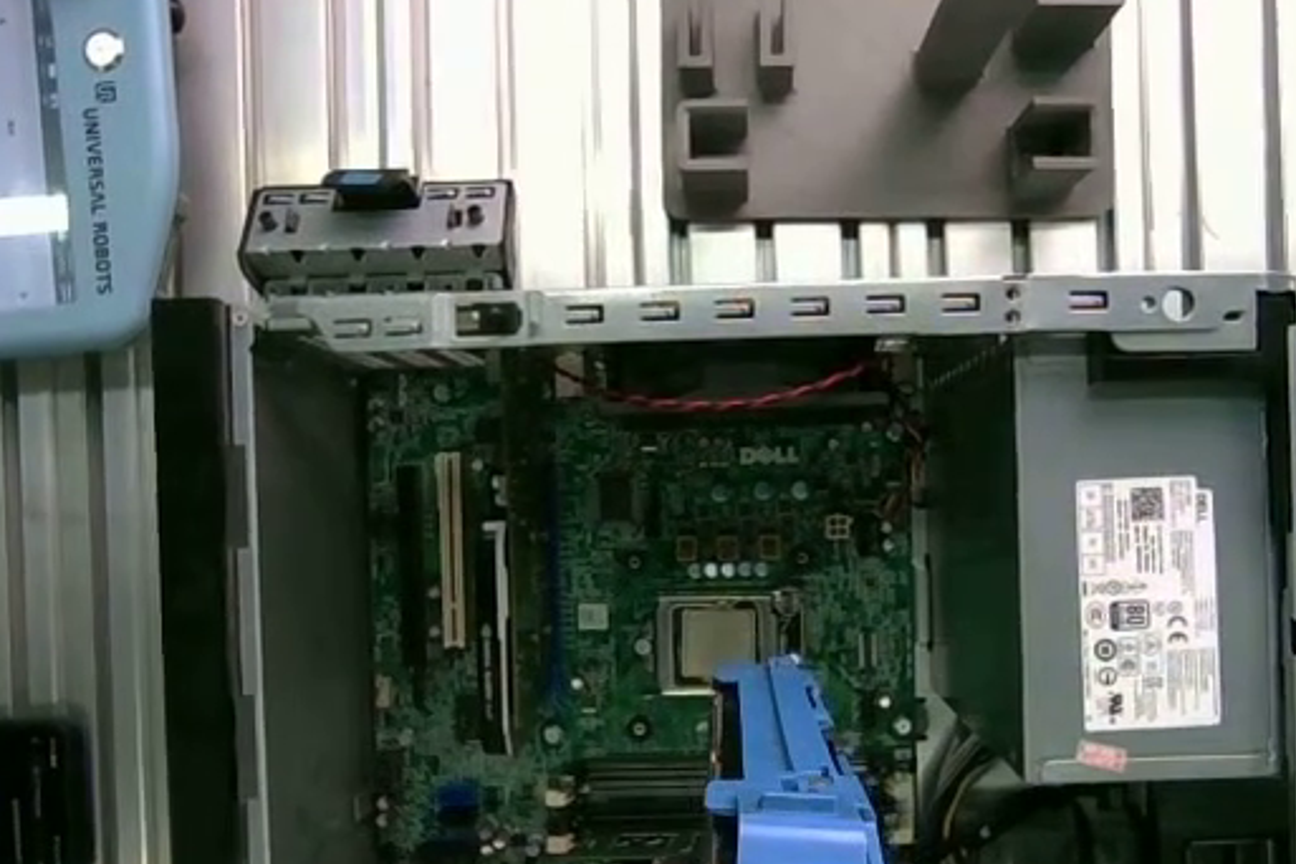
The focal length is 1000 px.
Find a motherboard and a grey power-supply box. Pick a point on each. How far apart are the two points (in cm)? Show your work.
Motherboard: pixel (701, 567), depth ≈ 44.4 cm
Grey power-supply box: pixel (1143, 592), depth ≈ 30.6 cm
Difference in the image plane ≈ 14.0 cm
Depth difference = 44.4 − 30.6 = 13.8 cm
Distance = √(difference in the image plane² + depth difference²) = √(14.0² + 13.8²) = 19.7 cm
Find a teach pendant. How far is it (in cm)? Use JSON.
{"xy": [34, 114], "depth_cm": 42.5}
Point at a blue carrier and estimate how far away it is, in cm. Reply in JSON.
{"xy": [794, 834], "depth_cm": 12.9}
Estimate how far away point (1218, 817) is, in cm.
32.1
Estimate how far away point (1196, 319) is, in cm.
29.1
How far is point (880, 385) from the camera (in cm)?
44.6
